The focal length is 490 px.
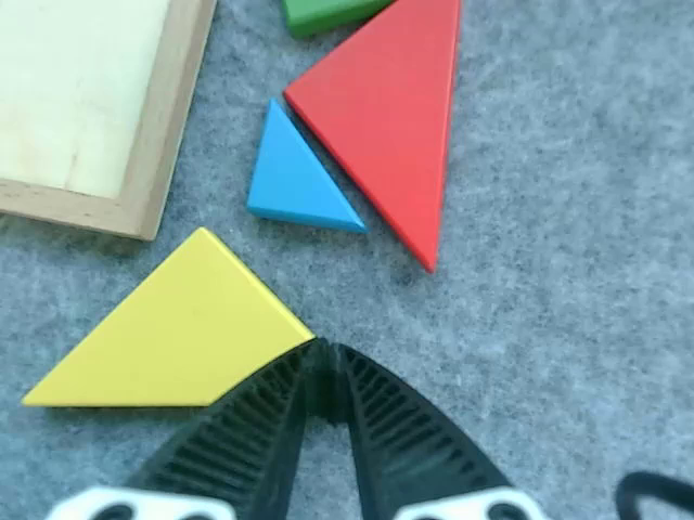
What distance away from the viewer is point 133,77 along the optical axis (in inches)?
5.94

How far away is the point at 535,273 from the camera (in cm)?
13.9

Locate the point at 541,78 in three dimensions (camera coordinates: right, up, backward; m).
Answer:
(0.054, 0.054, -0.147)

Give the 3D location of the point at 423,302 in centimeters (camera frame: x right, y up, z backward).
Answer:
(1.8, -1.2, -13.8)

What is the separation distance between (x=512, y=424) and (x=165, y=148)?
0.406 ft

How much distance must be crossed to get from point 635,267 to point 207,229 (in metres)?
0.124

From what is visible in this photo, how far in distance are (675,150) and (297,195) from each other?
0.110m

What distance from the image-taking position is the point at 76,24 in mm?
154

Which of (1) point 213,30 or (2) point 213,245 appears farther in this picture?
(1) point 213,30

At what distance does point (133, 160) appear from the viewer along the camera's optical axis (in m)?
0.138

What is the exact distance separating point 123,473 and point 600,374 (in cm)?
13.5

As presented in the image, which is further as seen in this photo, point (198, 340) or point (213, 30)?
point (213, 30)

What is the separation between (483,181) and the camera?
143 millimetres

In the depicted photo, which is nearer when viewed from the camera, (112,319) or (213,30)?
(112,319)

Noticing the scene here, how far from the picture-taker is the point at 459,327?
13.8 cm

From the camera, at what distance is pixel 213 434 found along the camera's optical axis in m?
0.089

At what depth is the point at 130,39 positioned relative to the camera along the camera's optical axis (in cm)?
15.3

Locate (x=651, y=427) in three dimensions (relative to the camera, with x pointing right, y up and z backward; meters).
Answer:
(0.078, -0.045, -0.132)

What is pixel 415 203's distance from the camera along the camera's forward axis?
132 millimetres

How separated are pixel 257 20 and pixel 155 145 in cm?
5.3

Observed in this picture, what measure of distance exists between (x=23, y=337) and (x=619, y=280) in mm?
172
